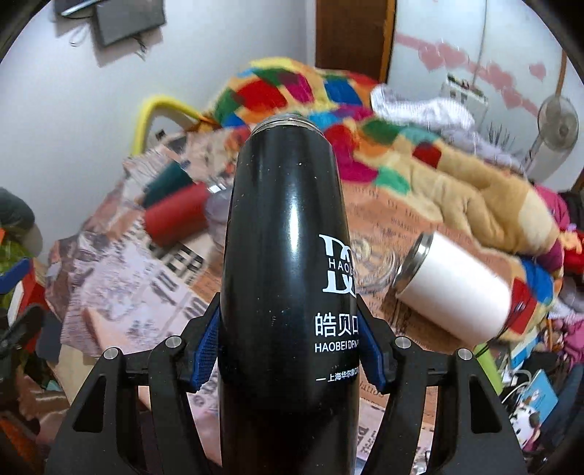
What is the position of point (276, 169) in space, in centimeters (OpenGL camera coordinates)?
(-0.3, 2.9, -8.7)

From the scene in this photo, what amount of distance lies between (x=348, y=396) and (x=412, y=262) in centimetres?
16.7

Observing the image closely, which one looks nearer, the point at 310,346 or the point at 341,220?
the point at 310,346

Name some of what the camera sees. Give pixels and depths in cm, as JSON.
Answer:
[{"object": "tall black flask", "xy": [288, 256], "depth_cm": 7.5}, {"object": "white tumbler", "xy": [460, 289], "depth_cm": 16.3}]

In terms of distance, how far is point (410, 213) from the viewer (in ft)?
1.335

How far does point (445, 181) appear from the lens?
42.7 cm

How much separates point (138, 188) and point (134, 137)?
844 millimetres

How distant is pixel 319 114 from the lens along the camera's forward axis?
0.665m

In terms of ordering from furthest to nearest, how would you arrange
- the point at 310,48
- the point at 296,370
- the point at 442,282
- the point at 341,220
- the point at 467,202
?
the point at 310,48 → the point at 467,202 → the point at 442,282 → the point at 341,220 → the point at 296,370

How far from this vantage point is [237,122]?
1.858 ft

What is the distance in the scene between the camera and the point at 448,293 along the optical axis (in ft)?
0.557

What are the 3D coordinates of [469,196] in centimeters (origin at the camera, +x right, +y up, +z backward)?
(42.9, 10.6, -38.7)

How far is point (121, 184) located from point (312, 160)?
63.4cm

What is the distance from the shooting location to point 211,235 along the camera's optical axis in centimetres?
24.7

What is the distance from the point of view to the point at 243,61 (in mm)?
1371

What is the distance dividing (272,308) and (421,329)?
237 millimetres

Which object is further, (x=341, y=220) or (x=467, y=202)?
(x=467, y=202)

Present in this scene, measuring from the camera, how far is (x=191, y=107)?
116.8cm
